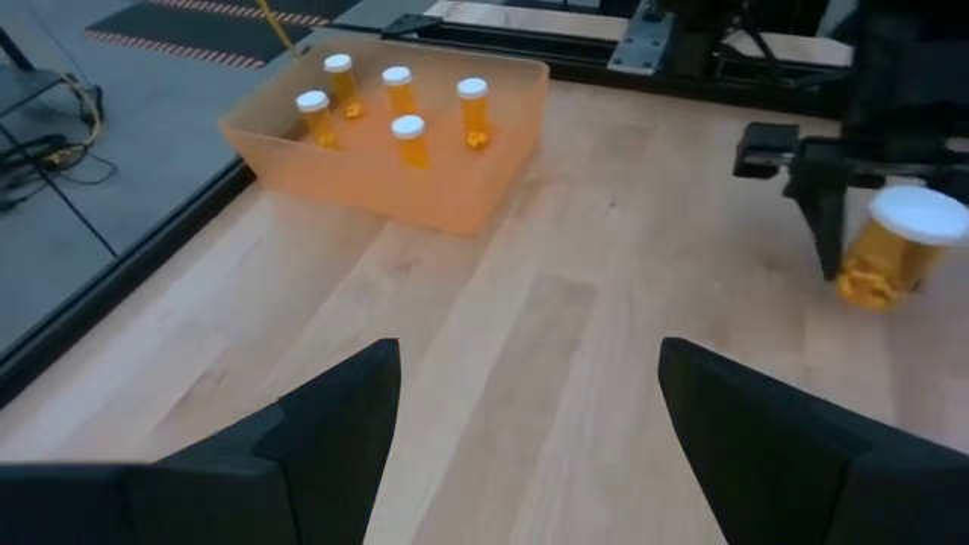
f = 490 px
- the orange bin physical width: 0.271m.
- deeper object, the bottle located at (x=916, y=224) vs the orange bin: The orange bin.
